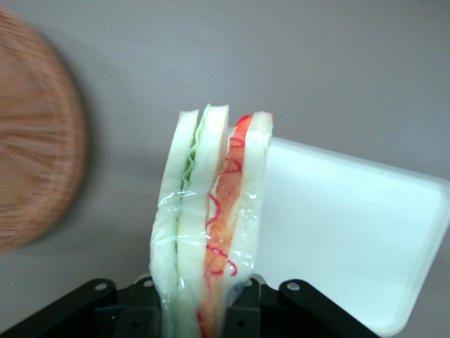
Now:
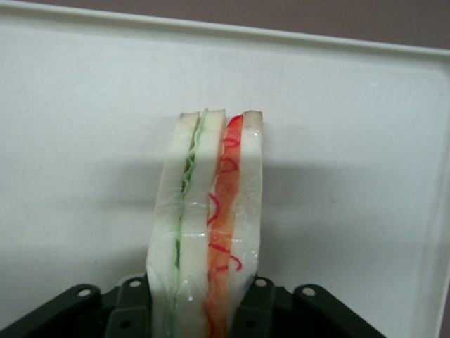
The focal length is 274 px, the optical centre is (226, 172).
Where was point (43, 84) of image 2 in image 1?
[272, 168]
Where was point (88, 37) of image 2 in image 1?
[295, 153]
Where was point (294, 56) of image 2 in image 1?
[376, 173]
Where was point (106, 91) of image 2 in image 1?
[295, 175]
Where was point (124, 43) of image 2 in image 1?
[308, 157]
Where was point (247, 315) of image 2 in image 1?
on the gripper
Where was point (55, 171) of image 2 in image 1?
[265, 204]
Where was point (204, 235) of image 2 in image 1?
moved
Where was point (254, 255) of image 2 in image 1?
moved
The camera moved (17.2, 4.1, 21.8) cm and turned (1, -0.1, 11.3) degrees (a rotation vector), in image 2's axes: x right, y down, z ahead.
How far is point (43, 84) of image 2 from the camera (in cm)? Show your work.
Match in image 1: (272, 168)
Lens distortion: small
Without the rotation = (272, 168) rotated by (-1, 0.1, -11.3) degrees = (271, 164)
Shift in x = 271 - 43 = 228 px
Pixels from centre = 271 - 226 = 45 px
Depth = (focal length * move right - pixels from centre * move ahead) / shift = (274 * 17.2 - 45 * 21.8) / 228 = (4712.8 - 981) / 228 = 3731.8 / 228 = 16.4 cm
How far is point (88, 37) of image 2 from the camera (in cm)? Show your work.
Match in image 1: (295, 153)
Lens distortion: small
Without the rotation = (295, 153) rotated by (-1, 0.1, -11.3) degrees = (291, 145)
Shift in x = 291 - 88 = 203 px
Pixels from centre = 291 - 226 = 65 px
Depth = (focal length * move right - pixels from centre * move ahead) / shift = (274 * 17.2 - 65 * 21.8) / 203 = (4712.8 - 1417) / 203 = 3295.8 / 203 = 16.2 cm
